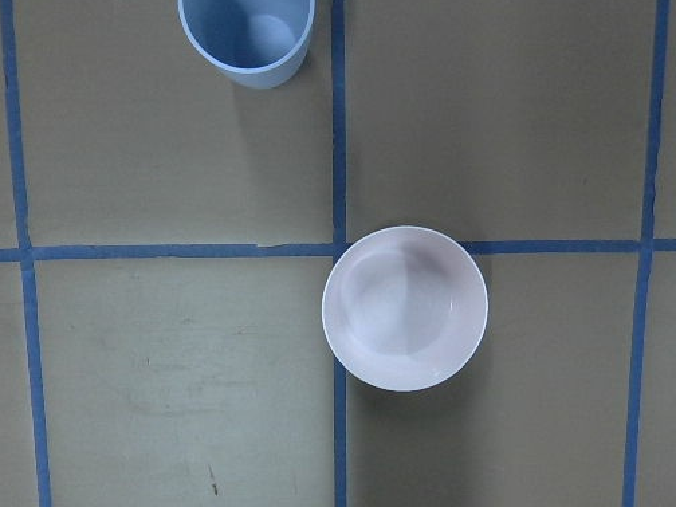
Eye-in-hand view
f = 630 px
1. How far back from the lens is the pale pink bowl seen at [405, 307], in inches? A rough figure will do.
about 19 in
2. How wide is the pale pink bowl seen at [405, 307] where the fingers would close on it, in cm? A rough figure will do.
about 12 cm
